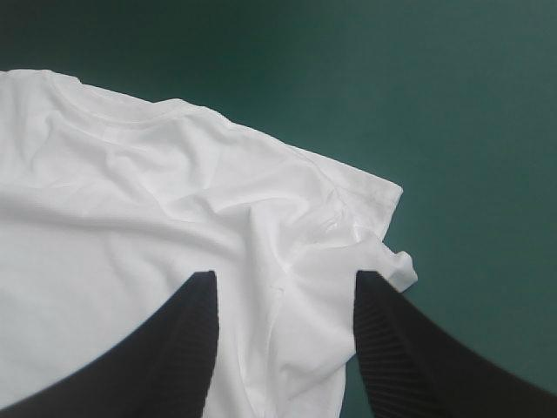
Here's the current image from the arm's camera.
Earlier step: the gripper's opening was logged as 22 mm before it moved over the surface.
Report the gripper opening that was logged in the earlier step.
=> The gripper opening was logged as 22 mm.
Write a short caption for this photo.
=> Gripper above crumpled white cloth
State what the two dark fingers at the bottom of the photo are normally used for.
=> They are normally used for gripping and picking up objects.
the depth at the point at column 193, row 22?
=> About 50 centimetres
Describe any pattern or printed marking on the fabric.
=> The fabric is plain white with no visible print, just creases and folds.
